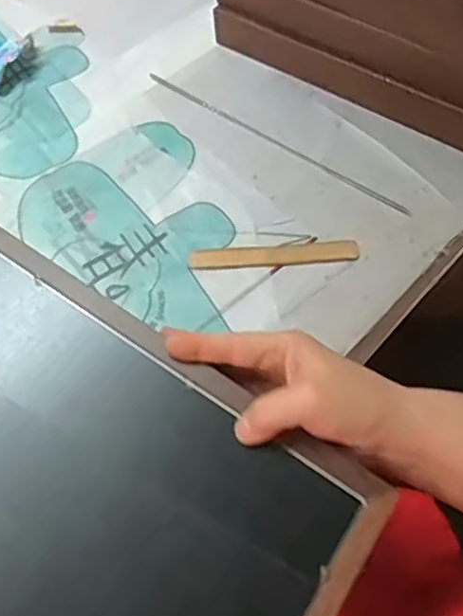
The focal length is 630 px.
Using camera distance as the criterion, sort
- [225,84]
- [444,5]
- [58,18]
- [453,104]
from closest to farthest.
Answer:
1. [444,5]
2. [453,104]
3. [225,84]
4. [58,18]

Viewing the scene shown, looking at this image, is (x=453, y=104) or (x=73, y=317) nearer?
(x=73, y=317)

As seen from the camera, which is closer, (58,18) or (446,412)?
(446,412)

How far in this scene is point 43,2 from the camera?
76.8cm

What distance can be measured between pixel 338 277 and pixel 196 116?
24.3 centimetres

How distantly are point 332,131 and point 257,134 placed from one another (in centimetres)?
7.6

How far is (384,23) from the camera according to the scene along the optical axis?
0.55 metres

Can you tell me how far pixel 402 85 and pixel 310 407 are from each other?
1.239ft

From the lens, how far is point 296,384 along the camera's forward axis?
356 mm

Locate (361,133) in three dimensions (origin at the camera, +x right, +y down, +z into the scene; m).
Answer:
(0.129, -0.175, 0.607)

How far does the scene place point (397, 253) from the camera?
1.759 feet

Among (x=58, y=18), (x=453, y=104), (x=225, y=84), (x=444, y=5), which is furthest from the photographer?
(x=58, y=18)

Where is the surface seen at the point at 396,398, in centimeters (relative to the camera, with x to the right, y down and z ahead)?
(9.6, 5.2, 36.4)

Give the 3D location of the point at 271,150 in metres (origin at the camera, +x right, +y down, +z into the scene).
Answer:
(0.040, -0.157, 0.611)

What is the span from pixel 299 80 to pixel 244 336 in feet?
1.25

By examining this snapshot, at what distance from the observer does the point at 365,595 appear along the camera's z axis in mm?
503

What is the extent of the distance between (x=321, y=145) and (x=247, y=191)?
0.09 m

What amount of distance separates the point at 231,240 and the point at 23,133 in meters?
0.26

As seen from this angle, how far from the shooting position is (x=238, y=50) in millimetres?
682

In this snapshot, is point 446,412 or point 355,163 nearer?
point 446,412

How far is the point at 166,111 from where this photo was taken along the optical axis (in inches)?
25.52

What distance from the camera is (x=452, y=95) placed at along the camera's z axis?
55.5 cm

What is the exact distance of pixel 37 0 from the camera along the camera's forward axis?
76.9cm
